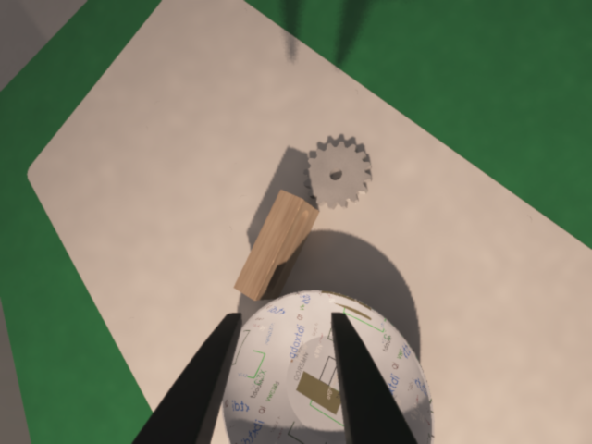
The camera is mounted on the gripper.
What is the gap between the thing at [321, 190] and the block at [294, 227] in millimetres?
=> 4
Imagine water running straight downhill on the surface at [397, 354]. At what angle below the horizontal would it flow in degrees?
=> 41
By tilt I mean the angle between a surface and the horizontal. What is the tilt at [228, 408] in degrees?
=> 83
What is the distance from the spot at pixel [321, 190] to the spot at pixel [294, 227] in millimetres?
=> 46
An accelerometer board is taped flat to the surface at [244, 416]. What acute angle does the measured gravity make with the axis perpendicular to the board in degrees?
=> 58
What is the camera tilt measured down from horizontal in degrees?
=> 66
